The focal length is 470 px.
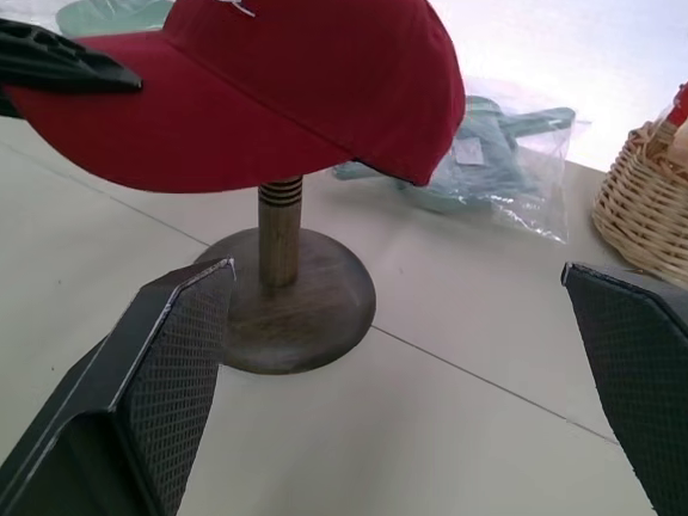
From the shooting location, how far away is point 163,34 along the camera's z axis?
235 millimetres

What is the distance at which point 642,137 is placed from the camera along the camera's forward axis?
17.05 inches

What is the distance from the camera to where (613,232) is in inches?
17.75

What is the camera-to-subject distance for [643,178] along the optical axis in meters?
0.42

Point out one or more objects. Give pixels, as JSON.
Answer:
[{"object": "cap", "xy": [301, 67]}, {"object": "hat stand", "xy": [283, 288]}]

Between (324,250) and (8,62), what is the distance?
0.26m

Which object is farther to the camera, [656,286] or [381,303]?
[381,303]

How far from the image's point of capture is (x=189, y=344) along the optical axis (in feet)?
0.25

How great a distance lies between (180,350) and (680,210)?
462mm

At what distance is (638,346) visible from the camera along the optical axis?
3.02 inches

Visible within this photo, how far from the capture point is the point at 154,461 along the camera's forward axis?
0.209ft

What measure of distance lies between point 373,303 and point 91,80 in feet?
0.82

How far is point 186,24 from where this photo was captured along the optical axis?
0.732ft

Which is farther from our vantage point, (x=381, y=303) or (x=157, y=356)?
(x=381, y=303)

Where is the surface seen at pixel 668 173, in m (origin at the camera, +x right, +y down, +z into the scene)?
(0.277, -0.072, 0.405)

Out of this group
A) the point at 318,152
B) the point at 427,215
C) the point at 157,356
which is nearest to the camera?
the point at 157,356

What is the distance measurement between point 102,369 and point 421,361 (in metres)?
0.30

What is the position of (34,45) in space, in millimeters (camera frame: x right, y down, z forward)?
(-130, -89, 190)
